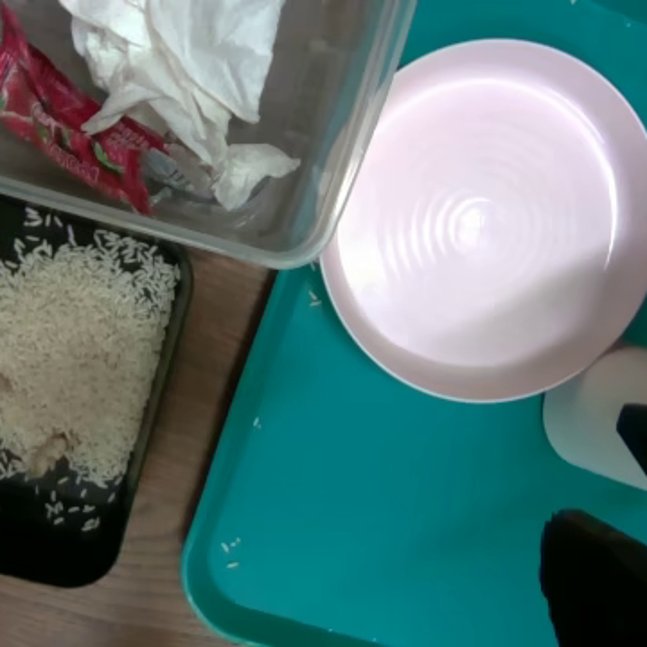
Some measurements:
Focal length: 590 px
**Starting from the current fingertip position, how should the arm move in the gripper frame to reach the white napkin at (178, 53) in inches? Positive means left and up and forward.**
(+1.5, +2.6, +8.3)

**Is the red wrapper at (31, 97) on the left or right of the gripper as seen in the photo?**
left

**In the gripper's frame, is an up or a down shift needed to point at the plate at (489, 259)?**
down

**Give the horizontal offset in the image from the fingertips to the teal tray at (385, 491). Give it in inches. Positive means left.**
-2.7

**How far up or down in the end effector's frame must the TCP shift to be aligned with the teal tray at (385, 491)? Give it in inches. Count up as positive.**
-6.4

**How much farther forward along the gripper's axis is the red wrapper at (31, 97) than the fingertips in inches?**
7.8

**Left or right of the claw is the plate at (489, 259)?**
right

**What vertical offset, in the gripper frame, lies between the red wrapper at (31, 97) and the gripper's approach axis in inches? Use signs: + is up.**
+2.0

